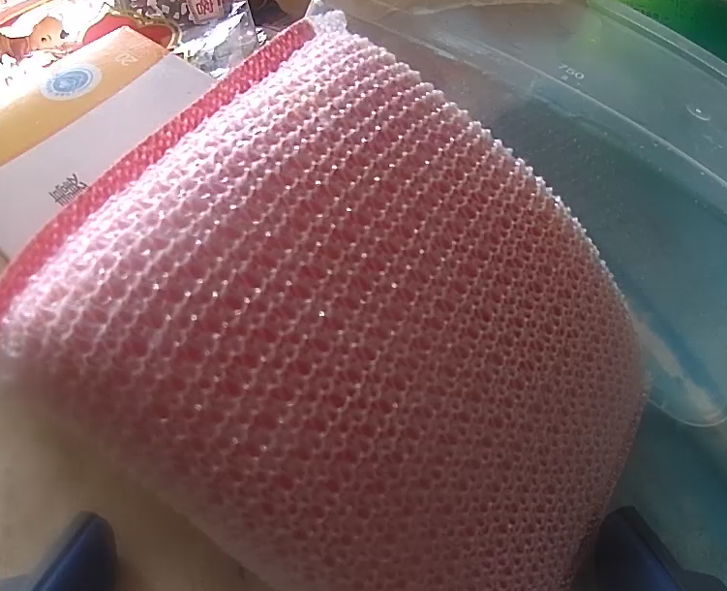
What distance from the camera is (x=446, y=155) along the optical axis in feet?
0.284

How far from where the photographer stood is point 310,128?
0.258ft

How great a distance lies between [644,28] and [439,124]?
100 mm

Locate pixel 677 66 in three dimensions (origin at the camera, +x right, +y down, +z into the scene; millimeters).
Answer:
(85, -65, 138)

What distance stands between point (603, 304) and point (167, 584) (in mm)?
103

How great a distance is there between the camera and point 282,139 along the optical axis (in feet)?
0.255

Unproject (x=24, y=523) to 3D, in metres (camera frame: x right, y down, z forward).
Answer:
(-0.082, 0.053, 0.119)

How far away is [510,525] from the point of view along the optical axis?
3.19 inches

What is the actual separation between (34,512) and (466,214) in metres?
0.119

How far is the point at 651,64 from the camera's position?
13.8 centimetres

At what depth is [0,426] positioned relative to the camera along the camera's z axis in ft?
0.449

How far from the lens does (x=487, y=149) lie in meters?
0.091

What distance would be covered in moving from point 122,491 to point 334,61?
4.06 inches

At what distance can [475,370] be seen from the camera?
81 millimetres
